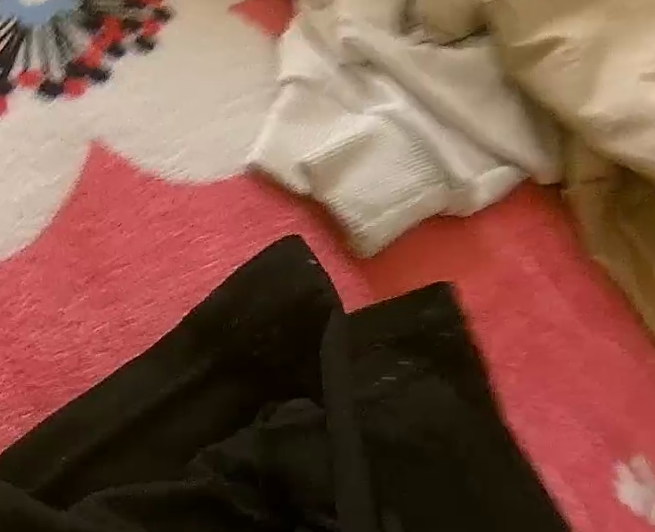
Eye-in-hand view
depth at the surface at (100, 319) - 8 in
camera range to the surface at (313, 217) - 10 in
the surface at (50, 194) distance to camera - 8 in
the surface at (89, 158)-the surface at (404, 47) closer to camera - The surface at (89, 158)
distance the surface at (513, 37) to the surface at (100, 319) - 10 in
distance camera to the surface at (438, 39) - 12 in
the surface at (513, 37) observed depth - 12 in
